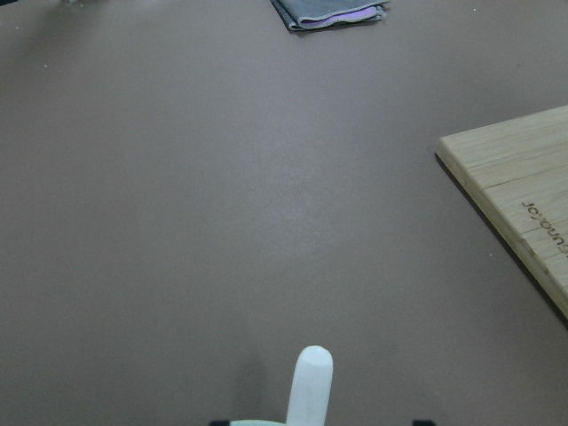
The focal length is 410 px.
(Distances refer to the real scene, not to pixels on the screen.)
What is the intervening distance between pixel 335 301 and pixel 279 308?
38 millimetres

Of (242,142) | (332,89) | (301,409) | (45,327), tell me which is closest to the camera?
(301,409)

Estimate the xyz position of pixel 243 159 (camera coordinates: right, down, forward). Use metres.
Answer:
(-0.037, -0.046, 0.361)

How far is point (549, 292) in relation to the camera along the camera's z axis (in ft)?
0.91

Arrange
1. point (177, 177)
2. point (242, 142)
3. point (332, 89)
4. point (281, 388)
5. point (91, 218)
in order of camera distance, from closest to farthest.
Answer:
point (281, 388), point (91, 218), point (177, 177), point (242, 142), point (332, 89)

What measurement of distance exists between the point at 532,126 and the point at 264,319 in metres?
0.29

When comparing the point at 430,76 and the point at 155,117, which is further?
the point at 430,76

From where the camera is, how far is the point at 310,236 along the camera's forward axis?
1.024 ft

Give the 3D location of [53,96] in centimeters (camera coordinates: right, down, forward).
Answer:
(-23.4, -11.7, 41.4)

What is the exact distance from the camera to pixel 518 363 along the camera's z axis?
255 millimetres

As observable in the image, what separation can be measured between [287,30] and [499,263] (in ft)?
1.16

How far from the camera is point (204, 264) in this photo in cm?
29.7

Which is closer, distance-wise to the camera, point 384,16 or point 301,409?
point 301,409

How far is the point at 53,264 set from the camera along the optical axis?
297 mm

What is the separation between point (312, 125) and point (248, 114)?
0.209ft

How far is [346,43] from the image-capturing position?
18.66 inches

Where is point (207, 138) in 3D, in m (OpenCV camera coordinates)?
(-0.071, -0.067, 0.377)

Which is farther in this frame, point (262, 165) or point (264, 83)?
point (264, 83)

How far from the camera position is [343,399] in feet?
0.80

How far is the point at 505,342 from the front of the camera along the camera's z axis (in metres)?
0.26

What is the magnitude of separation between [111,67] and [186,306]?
30.3 centimetres

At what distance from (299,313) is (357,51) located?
322mm

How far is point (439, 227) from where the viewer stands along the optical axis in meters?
0.32
